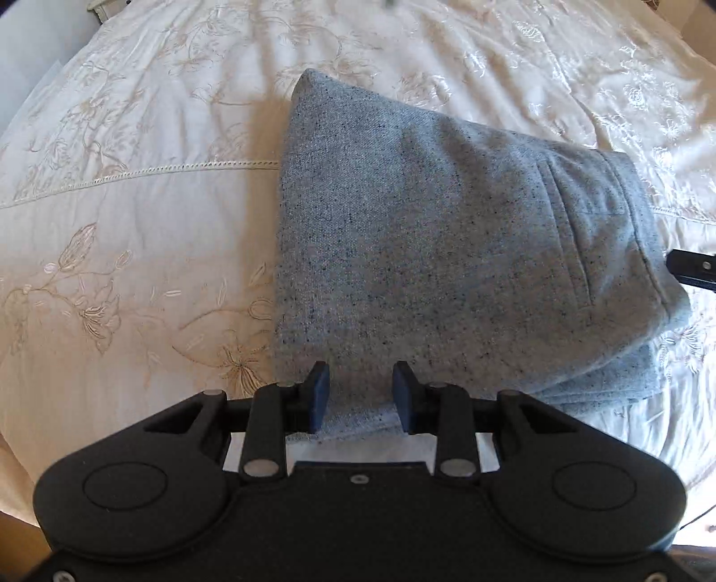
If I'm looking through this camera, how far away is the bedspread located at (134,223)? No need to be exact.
22 centimeters

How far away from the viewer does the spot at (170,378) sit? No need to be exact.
19 centimeters

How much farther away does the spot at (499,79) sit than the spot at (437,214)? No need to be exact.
9 centimeters

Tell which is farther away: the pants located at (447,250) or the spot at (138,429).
the pants located at (447,250)

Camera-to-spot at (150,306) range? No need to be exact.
20 centimeters

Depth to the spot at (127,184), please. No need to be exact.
23 centimeters

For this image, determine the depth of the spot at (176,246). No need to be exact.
22 centimeters

